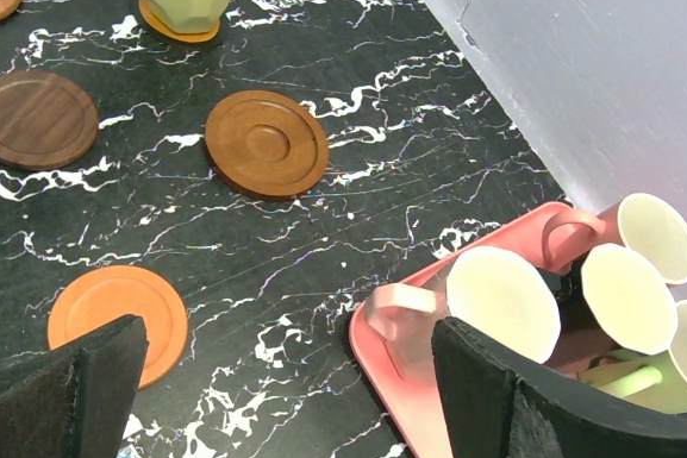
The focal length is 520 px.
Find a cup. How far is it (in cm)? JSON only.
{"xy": [488, 290], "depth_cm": 32.8}
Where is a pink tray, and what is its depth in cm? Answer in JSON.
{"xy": [411, 400], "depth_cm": 40.1}
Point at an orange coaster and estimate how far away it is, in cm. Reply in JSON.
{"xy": [117, 290], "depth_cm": 35.9}
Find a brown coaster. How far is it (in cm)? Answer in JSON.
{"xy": [32, 114], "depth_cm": 39.1}
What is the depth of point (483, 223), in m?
0.505
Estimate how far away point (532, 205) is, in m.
0.537
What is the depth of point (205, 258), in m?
0.397
